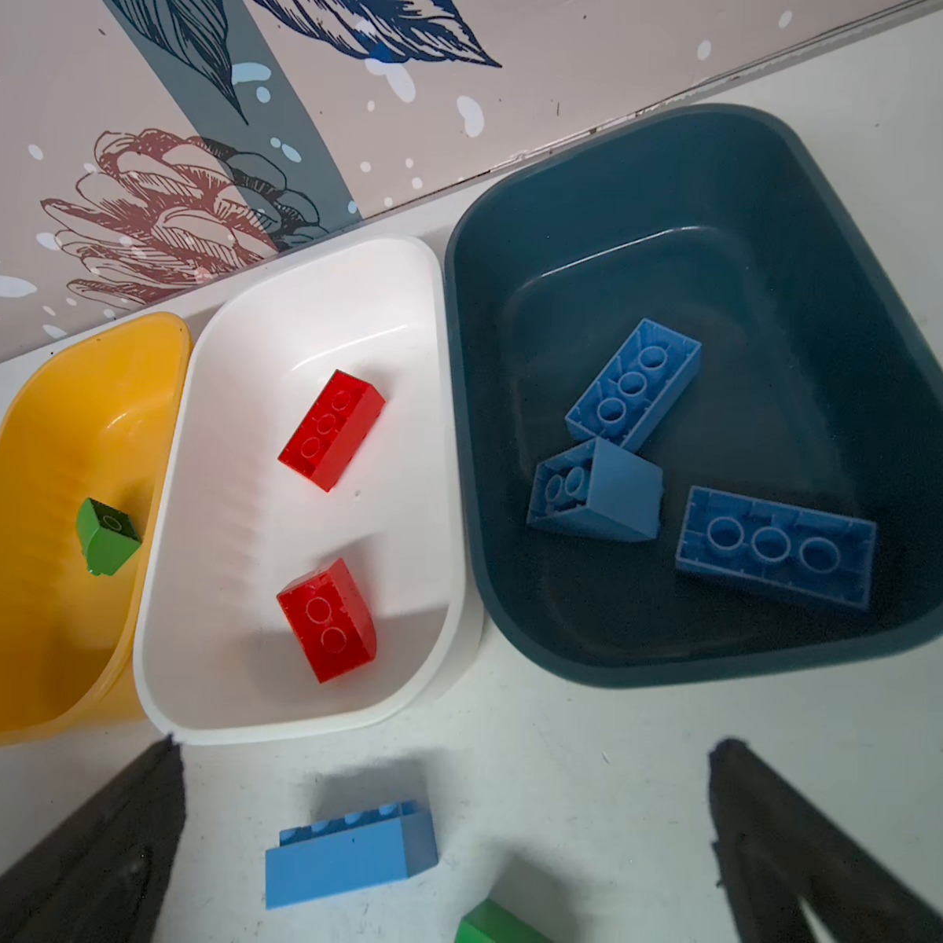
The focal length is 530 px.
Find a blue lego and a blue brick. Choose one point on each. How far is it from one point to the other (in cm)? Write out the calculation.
Blue lego: at (368, 849), depth ≈ 20.6 cm
Blue brick: at (798, 555), depth ≈ 20.2 cm
Difference in the image plane ≈ 19.8 cm
Depth difference = 20.6 - 20.2 = 0.4 cm
Distance = sqrt(difference in the image plane^2 + depth difference^2) = sqrt(19.8^2 + 0.4^2) = 19.8 cm
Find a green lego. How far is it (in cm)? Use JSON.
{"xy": [106, 528], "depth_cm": 33.8}
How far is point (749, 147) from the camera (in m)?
0.248
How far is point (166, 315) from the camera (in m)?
0.350
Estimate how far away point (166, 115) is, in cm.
39.6
